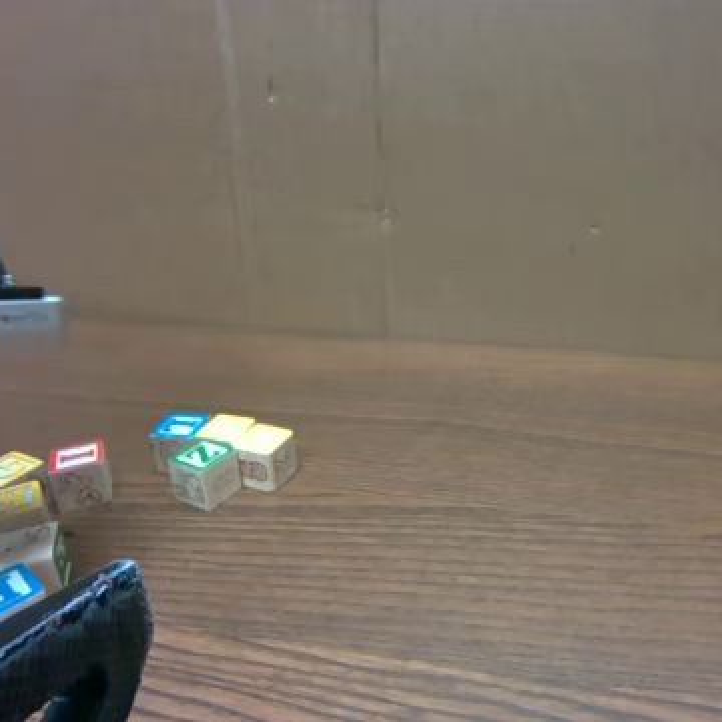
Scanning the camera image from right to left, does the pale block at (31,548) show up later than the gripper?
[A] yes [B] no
A
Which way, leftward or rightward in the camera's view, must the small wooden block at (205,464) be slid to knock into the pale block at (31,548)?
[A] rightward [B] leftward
B
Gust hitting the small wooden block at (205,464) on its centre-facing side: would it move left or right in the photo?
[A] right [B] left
B
